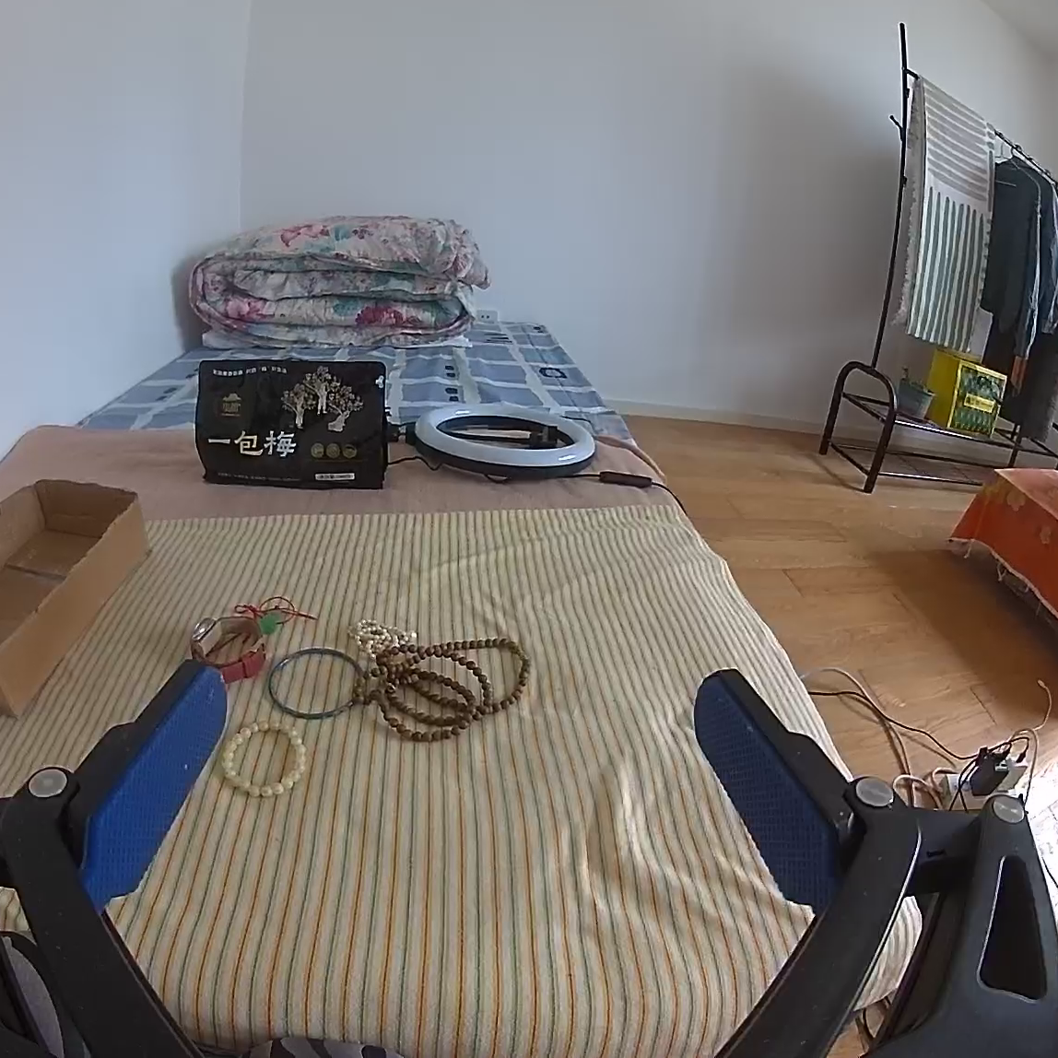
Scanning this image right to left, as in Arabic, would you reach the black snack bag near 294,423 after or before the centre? after
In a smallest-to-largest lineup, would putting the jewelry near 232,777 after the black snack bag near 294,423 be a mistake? yes
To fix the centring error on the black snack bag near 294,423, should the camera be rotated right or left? left
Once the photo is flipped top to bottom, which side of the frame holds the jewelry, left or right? left
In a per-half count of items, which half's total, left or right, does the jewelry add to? left
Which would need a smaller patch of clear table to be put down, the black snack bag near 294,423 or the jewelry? the jewelry
